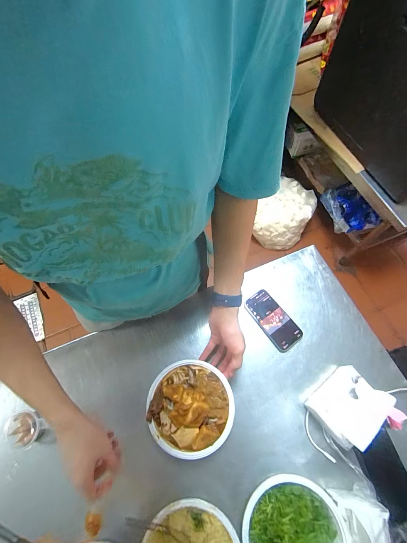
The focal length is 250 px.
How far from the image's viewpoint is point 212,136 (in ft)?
0.771

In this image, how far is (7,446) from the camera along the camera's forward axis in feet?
1.689

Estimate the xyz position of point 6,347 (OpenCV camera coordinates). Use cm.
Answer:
(-27.8, 10.7, 34.7)

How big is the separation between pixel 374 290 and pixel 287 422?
1.310 metres

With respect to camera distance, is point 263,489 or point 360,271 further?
point 360,271

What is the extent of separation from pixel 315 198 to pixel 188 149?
1.405 meters

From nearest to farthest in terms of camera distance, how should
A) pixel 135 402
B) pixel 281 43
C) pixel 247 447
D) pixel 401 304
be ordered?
pixel 281 43 → pixel 247 447 → pixel 135 402 → pixel 401 304

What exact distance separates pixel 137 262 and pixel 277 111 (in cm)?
23.8

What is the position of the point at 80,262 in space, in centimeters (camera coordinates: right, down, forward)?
(-15.3, -1.1, 30.7)

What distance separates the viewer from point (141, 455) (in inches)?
23.14

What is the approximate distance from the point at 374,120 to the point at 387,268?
36.21 inches

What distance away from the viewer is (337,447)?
0.490m

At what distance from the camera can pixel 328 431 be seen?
0.505 metres

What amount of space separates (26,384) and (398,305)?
1.819 m

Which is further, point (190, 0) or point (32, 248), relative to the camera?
point (32, 248)

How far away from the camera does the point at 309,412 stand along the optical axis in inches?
20.50

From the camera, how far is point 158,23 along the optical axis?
0.505ft

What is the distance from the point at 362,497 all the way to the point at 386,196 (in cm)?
105.4

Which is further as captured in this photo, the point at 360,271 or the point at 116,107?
the point at 360,271

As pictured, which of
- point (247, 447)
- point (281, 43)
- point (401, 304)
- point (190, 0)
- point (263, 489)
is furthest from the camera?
point (401, 304)

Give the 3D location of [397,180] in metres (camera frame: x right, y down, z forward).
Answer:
(0.773, -0.363, 0.981)

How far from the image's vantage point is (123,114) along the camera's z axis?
179 millimetres

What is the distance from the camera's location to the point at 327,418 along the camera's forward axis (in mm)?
469
